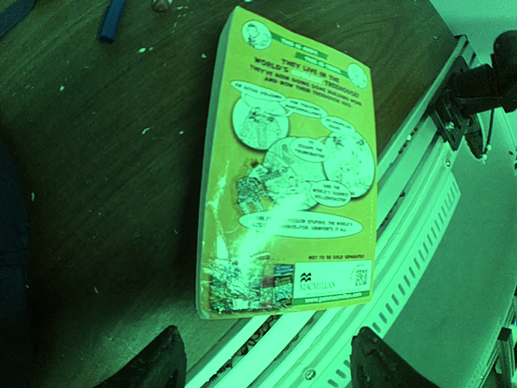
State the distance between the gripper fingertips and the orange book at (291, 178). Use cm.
10.0 cm
